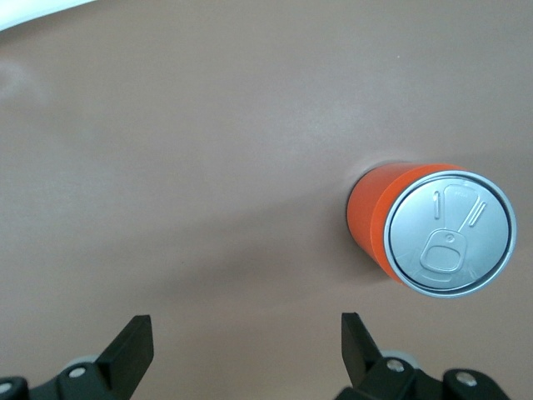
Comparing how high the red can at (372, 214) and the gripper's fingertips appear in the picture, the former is higher.
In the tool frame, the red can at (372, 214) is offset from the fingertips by 0.161 m right, 0.007 m up and 0.292 m forward.
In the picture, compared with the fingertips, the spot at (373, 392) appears lower.
